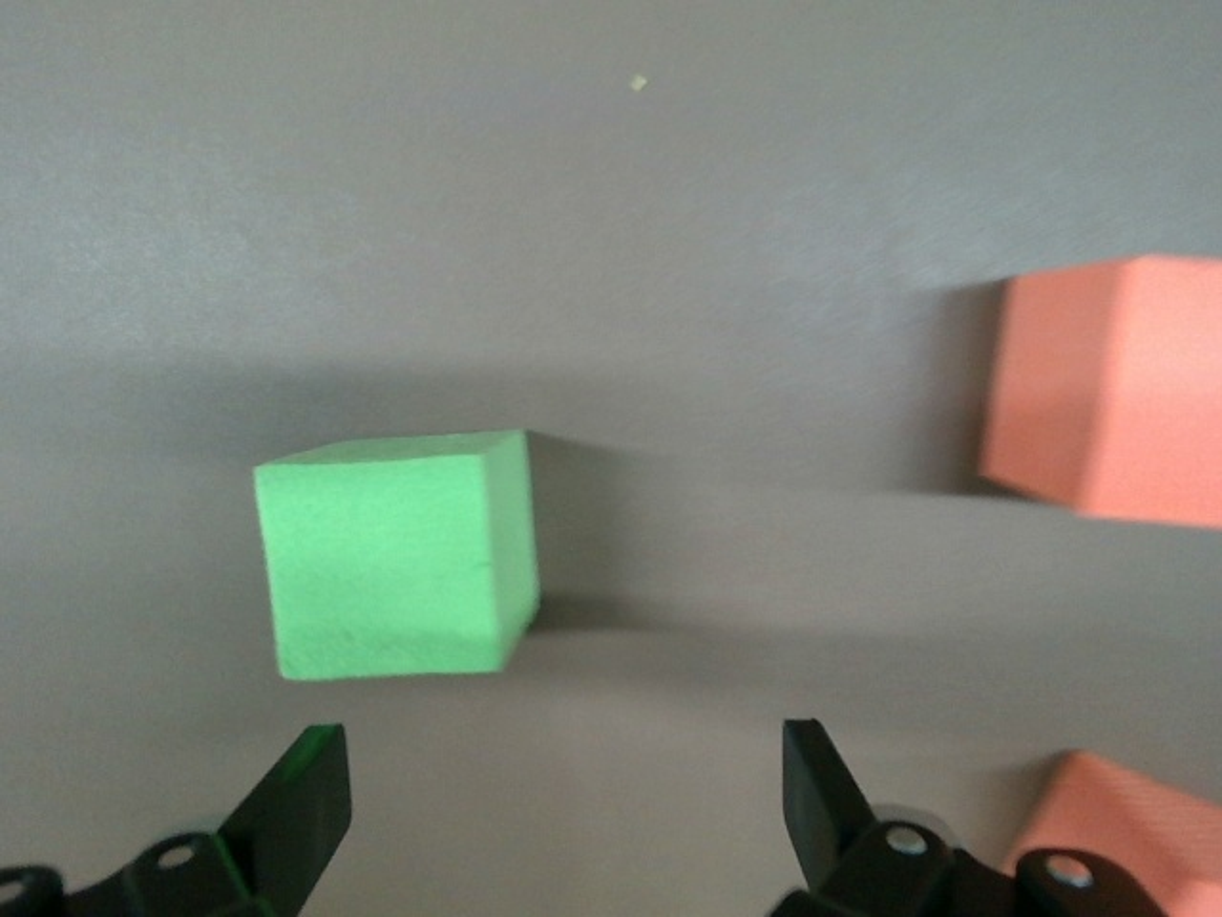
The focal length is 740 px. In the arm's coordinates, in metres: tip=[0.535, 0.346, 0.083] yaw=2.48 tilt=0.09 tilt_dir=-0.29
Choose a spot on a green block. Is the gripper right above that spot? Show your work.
Green block: pixel (396, 539)
Going straight down, the gripper lands at: (602, 601)
Offset right in the image ≈ -0.046 m
Offset up in the image ≈ 0.038 m
Image right, in the arm's axes = (cos(yaw), sin(yaw)) = (cos(2.48), sin(2.48)) = (-0.789, 0.614)
Image up, in the arm's axes = (-sin(yaw), cos(yaw)) = (-0.614, -0.789)
Move = offset right × image right + offset up × image up = -0.046 × (-0.789, 0.614) + 0.038 × (-0.614, -0.789) = (0.013, -0.058) m
Goal = tip + move = (0.535, 0.346) + (0.013, -0.058) = (0.548, 0.288) m
Distance to move = √(0.013² + (-0.058)²) = 0.059 m
Lined up (within 0.02 m)? 0.059 ≥ 0.02, so no
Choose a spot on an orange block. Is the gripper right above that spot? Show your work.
Orange block: pixel (1104, 409)
Going straight down, the gripper lands at: (602, 601)
Offset right in the image ≈ 0.127 m
Offset up in the image ≈ 0.068 m
Image right, in the arm's axes = (cos(yaw), sin(yaw)) = (cos(2.48), sin(2.48)) = (-0.789, 0.614)
Image up, in the arm's axes = (-sin(yaw), cos(yaw)) = (-0.614, -0.789)
Move = offset right × image right + offset up × image up = 0.127 × (-0.789, 0.614) + 0.068 × (-0.614, -0.789) = (-0.142, 0.024) m
Goal = tip + move = (0.535, 0.346) + (-0.142, 0.024) = (0.393, 0.370) m
Distance to move = √((-0.142)² + 0.024²) = 0.144 m
Lined up (within 0.02 m)? 0.144 ≥ 0.02, so no
